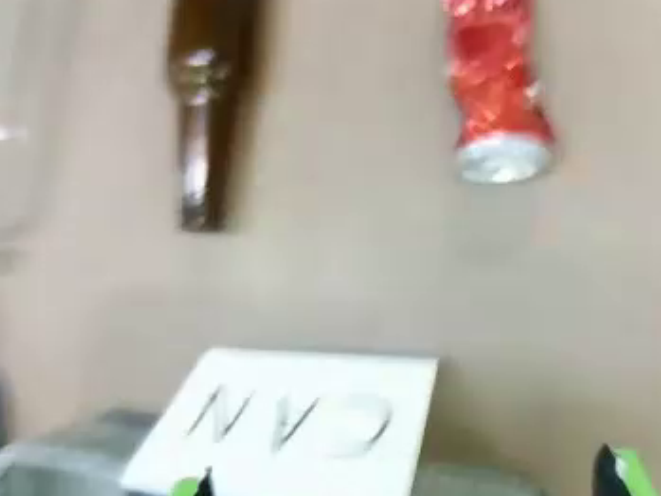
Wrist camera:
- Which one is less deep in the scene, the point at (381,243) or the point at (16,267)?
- the point at (381,243)
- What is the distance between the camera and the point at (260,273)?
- approximately 14.7 inches
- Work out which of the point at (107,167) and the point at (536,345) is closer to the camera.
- the point at (536,345)
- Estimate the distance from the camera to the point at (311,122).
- approximately 14.7 inches
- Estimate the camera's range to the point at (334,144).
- approximately 14.5 inches
